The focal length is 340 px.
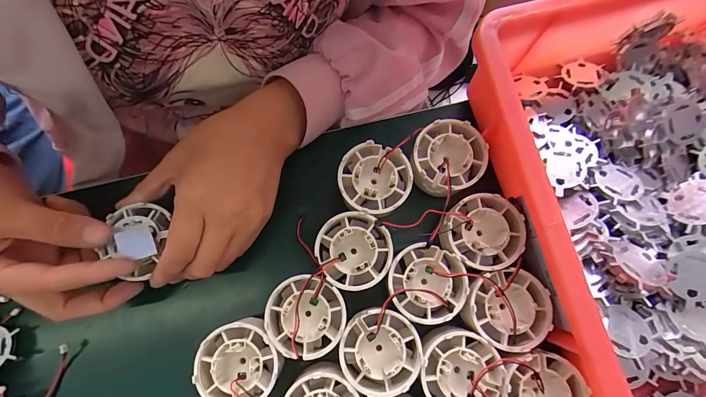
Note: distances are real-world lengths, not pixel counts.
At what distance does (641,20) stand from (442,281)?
0.260m

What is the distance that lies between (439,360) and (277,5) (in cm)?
24.5

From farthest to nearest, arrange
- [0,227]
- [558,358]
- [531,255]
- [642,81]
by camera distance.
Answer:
[642,81], [531,255], [558,358], [0,227]

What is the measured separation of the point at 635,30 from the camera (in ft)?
0.905

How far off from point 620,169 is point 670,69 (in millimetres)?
109

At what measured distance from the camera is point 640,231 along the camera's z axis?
23.5 cm

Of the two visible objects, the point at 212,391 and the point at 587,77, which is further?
the point at 587,77

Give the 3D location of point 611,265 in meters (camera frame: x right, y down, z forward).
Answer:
(0.169, 0.044, 0.225)

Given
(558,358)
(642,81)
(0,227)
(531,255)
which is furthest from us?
(642,81)

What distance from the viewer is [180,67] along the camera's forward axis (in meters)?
0.235

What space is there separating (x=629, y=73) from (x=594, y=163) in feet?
0.306

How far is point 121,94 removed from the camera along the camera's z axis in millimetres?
244

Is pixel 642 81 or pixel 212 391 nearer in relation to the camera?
pixel 212 391

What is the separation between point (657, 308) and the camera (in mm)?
230

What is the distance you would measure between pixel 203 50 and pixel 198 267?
14.4 centimetres

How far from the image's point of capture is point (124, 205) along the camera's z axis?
24.0 cm

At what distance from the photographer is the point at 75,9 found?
0.187 metres

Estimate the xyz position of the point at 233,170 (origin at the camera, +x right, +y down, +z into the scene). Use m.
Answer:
(-0.077, -0.018, 0.223)

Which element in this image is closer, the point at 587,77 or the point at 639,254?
the point at 639,254

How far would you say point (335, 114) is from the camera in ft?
0.916

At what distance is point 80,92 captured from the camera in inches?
8.66

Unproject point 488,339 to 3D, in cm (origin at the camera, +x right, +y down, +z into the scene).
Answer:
(8.6, 9.0, 21.9)
